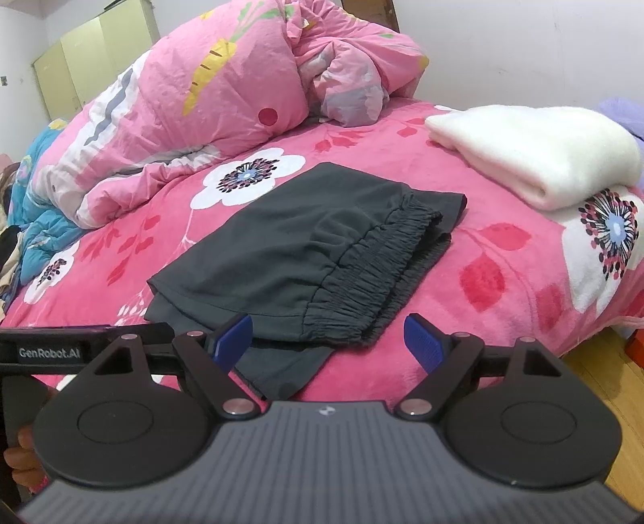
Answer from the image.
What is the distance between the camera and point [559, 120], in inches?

About 11.7 in.

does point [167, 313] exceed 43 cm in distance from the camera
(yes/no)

No.

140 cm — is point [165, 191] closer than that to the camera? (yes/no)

Yes.

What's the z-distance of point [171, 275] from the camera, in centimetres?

About 30.1 cm.

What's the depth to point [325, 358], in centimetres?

About 18.6 cm.

